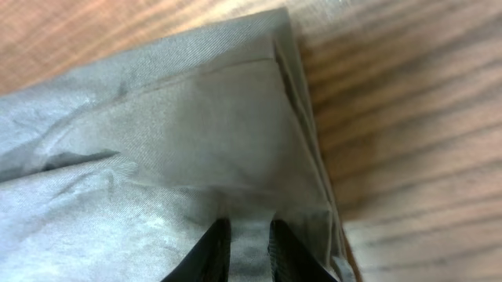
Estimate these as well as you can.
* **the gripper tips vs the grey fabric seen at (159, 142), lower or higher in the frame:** lower
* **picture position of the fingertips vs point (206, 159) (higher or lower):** lower
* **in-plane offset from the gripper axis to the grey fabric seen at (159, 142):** left 3 cm, up 3 cm
